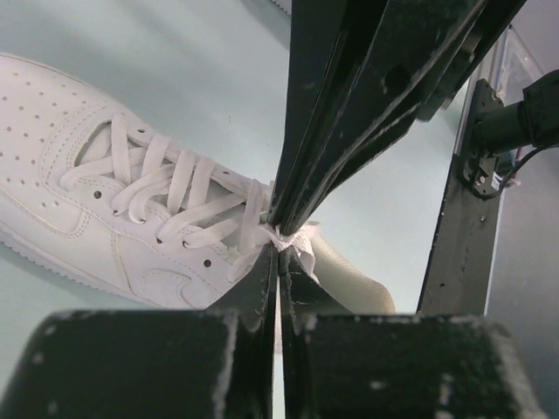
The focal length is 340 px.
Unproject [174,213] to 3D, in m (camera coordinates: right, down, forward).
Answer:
(-0.054, 0.001, 0.170)

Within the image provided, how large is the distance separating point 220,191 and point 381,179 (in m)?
0.256

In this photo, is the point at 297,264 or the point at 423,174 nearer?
the point at 297,264

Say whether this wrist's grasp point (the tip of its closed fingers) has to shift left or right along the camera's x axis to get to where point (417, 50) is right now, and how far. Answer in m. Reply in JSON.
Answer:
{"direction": "right", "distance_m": 0.037}

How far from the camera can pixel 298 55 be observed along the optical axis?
10.9cm

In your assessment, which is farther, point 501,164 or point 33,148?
point 501,164

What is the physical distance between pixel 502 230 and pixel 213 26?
48.5 centimetres

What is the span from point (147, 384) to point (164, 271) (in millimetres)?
152

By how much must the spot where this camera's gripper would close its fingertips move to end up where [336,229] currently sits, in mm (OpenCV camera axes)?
(56, -1, 189)

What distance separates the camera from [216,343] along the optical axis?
33 mm

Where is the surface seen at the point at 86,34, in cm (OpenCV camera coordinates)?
(-14.0, -12.7, 24.2)

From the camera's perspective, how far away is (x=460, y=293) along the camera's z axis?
42.8 centimetres

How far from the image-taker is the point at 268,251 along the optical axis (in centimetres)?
13.5

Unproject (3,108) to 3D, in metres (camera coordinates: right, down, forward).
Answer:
(-0.136, -0.050, 0.165)

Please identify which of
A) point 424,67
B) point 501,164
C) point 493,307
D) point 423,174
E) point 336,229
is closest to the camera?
point 424,67

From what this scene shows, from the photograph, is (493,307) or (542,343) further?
(542,343)

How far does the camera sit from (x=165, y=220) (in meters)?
0.164

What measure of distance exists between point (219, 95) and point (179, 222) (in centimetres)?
16.6

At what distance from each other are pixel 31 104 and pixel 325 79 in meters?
0.153

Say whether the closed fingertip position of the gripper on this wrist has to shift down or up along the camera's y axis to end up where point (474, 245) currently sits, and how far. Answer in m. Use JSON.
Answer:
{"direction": "down", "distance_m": 0.028}

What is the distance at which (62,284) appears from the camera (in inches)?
8.34

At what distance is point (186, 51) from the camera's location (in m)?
0.281

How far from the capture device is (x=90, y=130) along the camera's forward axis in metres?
0.171

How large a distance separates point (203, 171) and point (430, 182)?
1.147ft

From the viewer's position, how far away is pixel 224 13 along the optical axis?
307 millimetres

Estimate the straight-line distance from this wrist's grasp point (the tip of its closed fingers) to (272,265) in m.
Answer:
0.032

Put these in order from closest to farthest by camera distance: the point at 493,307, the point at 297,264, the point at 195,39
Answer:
the point at 297,264
the point at 195,39
the point at 493,307
